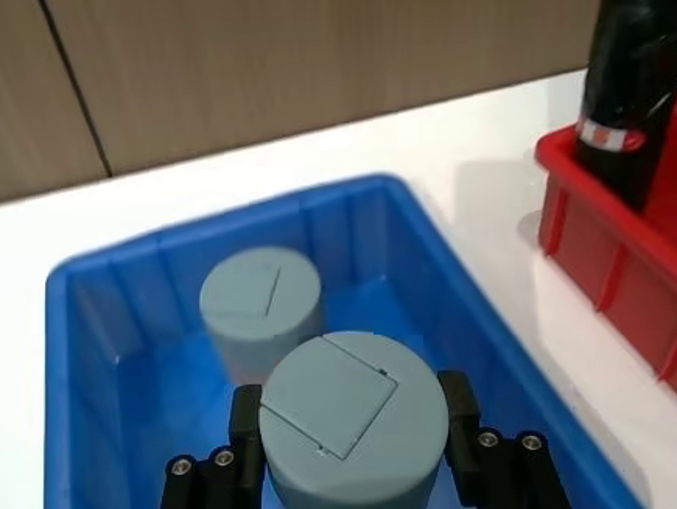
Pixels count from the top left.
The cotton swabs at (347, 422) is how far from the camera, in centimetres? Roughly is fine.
approx. 17 centimetres
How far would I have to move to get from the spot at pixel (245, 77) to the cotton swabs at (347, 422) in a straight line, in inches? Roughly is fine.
approx. 13 inches
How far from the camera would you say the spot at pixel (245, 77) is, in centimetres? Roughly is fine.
approx. 43 centimetres
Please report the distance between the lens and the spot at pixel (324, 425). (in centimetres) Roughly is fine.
approx. 17 centimetres
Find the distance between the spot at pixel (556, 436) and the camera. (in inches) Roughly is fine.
approx. 8 inches
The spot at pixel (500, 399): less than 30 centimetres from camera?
yes
